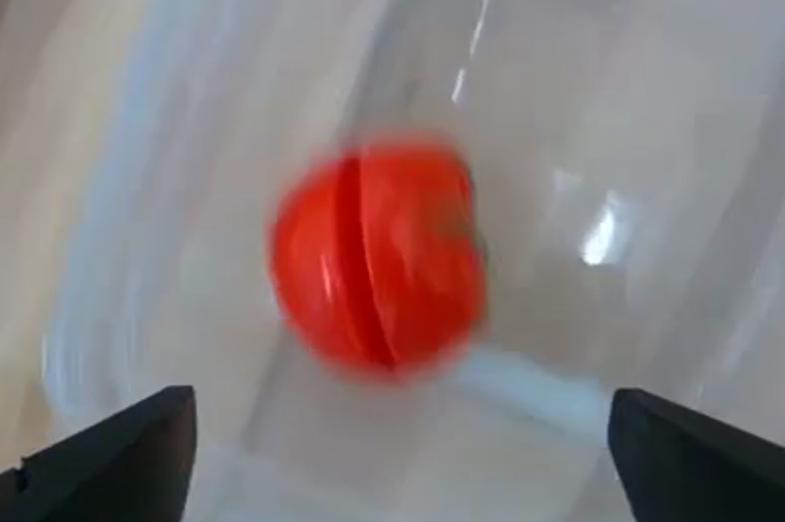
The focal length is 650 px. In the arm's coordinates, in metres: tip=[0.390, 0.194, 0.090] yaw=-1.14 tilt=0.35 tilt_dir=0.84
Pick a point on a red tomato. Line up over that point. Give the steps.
Red tomato: at (378, 257)
Spot straight below the gripper: (419, 370)
Error right in the picture: about -0.009 m
Error up in the picture: about 0.027 m
Picture right, in the arm's axes = (cos(yaw), sin(yaw)) = (cos(-1.14), sin(-1.14)) = (0.418, -0.909)
Picture up, in the arm's axes = (-sin(yaw), cos(yaw)) = (0.909, 0.418)
Move = error right * picture right + error up * picture up = -0.009 * (0.418, -0.909) + 0.027 * (0.909, 0.418) = (0.021, 0.019) m
Target = tip + move = (0.390, 0.194) + (0.021, 0.019) = (0.411, 0.213) m
Length of the move = sqrt(0.021^2 + 0.019^2) = 0.028 m
Already lined up (within 0.02 m)? 0.028 >= 0.02, so no
